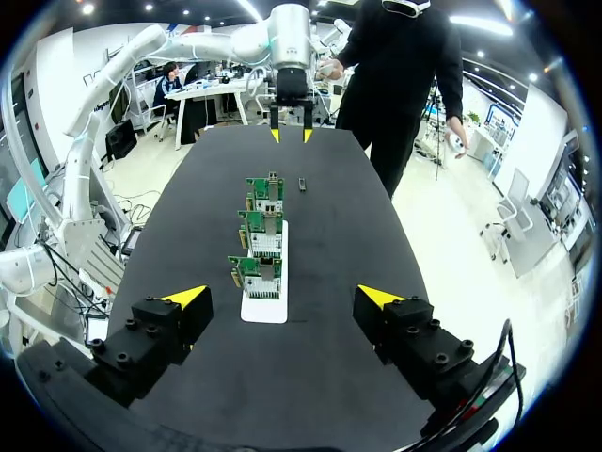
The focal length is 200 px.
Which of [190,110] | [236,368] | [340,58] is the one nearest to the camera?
[236,368]

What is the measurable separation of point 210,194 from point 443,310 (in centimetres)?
155.1

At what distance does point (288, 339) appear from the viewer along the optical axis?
286 mm

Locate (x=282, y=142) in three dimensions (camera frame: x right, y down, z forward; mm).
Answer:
(-28, -292, 710)

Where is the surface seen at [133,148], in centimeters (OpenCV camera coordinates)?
(-267.4, -122.6, 243.8)

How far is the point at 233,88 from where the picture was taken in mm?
1747

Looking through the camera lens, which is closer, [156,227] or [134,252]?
[134,252]

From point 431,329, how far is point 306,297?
294 mm

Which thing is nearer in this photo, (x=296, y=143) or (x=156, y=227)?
(x=156, y=227)

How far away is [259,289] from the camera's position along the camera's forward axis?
27.1cm

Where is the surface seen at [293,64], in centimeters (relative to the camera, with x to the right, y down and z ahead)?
(0.8, -34.9, 34.6)

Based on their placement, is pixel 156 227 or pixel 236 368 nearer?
pixel 236 368

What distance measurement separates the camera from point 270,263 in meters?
0.22

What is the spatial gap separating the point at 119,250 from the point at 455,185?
345.6 cm

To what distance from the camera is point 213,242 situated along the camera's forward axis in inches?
16.18

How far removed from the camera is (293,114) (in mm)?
2507

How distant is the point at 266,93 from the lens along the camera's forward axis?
2.24 meters

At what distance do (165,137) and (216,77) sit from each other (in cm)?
133.3

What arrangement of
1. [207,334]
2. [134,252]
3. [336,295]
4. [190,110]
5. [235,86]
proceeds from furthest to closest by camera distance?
1. [190,110]
2. [235,86]
3. [134,252]
4. [336,295]
5. [207,334]

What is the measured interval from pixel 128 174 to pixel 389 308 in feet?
9.64

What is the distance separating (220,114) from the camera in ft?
9.16

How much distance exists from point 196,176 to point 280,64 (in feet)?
1.35

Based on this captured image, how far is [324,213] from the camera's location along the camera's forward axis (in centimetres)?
47.7
